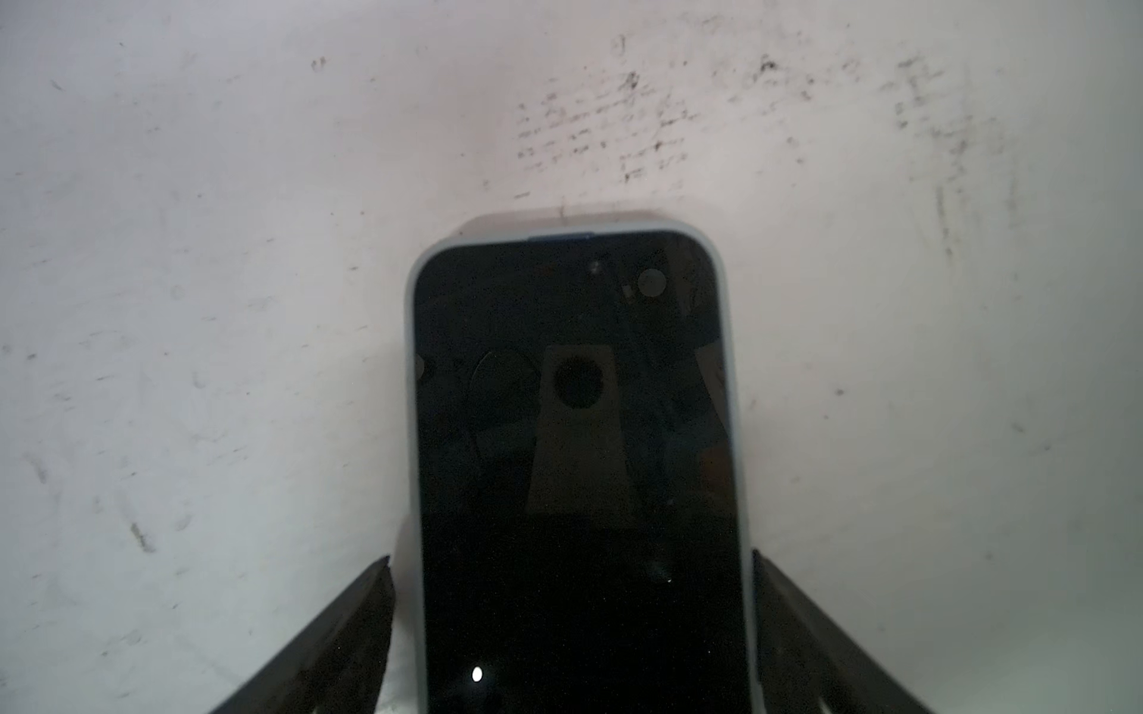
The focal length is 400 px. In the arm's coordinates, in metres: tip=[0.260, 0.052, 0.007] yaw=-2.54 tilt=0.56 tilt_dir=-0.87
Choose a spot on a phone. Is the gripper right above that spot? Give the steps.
Phone: pixel (581, 606)
Going straight down, the gripper lands at: (570, 581)
Gap right in the picture ≈ 0.002 m
Gap up in the picture ≈ -0.005 m
Picture right, in the arm's axes = (cos(yaw), sin(yaw)) = (cos(-2.54), sin(-2.54)) = (-0.824, -0.566)
Picture up, in the arm's axes = (-sin(yaw), cos(yaw)) = (0.566, -0.824)
Move = gap right * picture right + gap up * picture up = 0.002 * (-0.824, -0.566) + (-0.005) * (0.566, -0.824) = (-0.004, 0.003) m
New position = tip + move = (0.260, 0.052) + (-0.004, 0.003) = (0.256, 0.055) m
Distance to move = sqrt((-0.004)^2 + 0.003^2) = 0.005 m
Lined up (within 0.02 m)? 0.005 < 0.02, so yes
